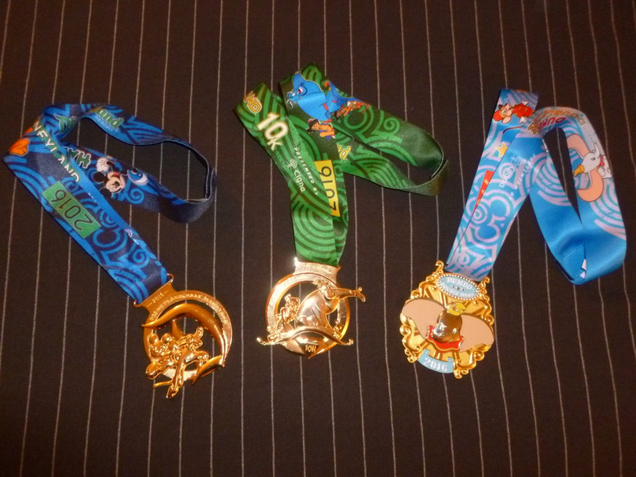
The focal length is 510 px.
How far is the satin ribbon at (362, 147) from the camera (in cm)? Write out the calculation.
Opposite edges: (260, 84), (338, 264)
Real size ≈ 19.0 cm
Size in the image = √((338 - 260)² + (264 - 84)²) = 196 px
Depth = focal length · real size / size in the image = 510 · 19.0 / 196 = 49.4 cm
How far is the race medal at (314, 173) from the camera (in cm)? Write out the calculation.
Opposite edges: (312, 64), (312, 357)
Real size ≈ 28.0 cm
Size in the image = 357 - 64 = 293 px
Depth = focal length · real size / size in the image = 510 · 28.0 / 293 = 48.7 cm
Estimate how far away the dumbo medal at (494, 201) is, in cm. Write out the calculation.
Opposite edges: (581, 110), (458, 378)
Real size ≈ 28.5 cm
Size in the image = √((581 - 458)² + (378 - 110)²) = 295 px
Depth = focal length · real size / size in the image = 510 · 28.5 / 295 = 49.3 cm
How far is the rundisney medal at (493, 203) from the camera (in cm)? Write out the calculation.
Opposite edges: (578, 109), (457, 378)
Real size ≈ 28.5 cm
Size in the image = √((578 - 457)² + (378 - 109)²) = 295 px
Depth = focal length · real size / size in the image = 510 · 28.5 / 295 = 49.3 cm
